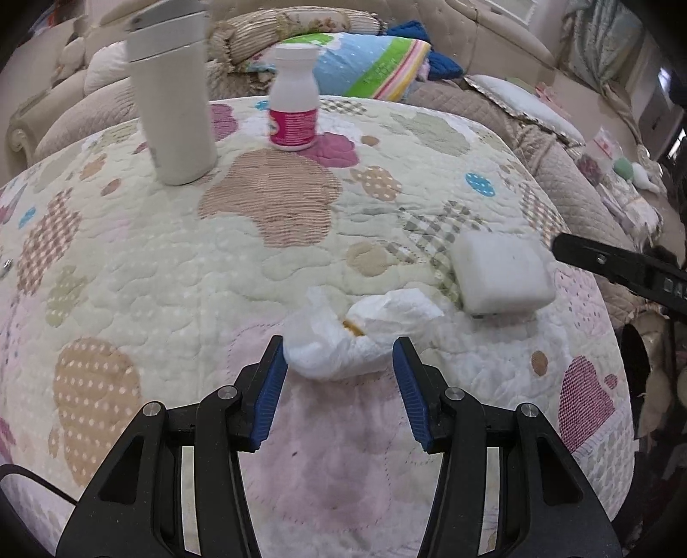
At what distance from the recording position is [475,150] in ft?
1.02

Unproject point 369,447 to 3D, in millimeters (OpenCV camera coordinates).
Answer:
(16, 90, 122)

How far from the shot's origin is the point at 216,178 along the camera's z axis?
0.674 ft

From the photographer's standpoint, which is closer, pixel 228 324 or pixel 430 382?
pixel 430 382

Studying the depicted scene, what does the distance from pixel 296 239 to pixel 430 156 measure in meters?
0.20

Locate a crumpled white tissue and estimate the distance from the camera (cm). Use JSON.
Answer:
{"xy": [357, 335], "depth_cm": 12.5}

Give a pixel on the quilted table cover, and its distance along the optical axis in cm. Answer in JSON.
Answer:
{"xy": [266, 258], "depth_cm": 17.2}

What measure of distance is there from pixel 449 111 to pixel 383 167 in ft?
2.63

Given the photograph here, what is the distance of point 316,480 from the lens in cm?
10.9

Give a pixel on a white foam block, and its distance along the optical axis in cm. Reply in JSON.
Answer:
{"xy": [500, 275], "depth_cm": 15.4}

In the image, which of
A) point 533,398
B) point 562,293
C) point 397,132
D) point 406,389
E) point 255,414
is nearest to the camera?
point 255,414

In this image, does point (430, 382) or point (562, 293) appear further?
point (562, 293)

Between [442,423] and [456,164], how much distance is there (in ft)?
0.98

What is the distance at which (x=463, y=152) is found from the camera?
0.977 ft

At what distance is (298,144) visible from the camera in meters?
0.23

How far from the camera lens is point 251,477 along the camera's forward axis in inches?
4.10

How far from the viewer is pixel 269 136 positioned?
233mm

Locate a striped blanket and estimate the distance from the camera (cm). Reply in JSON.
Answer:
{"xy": [369, 60], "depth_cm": 62.0}

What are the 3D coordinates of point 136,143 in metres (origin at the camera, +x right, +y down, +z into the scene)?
(-0.261, -0.176, 0.229)

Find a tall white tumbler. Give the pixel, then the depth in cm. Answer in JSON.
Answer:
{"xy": [172, 95], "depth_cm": 12.7}

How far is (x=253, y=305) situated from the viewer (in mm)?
154

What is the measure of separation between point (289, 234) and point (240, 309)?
65mm

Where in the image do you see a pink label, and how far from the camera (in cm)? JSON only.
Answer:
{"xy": [294, 112], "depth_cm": 20.1}
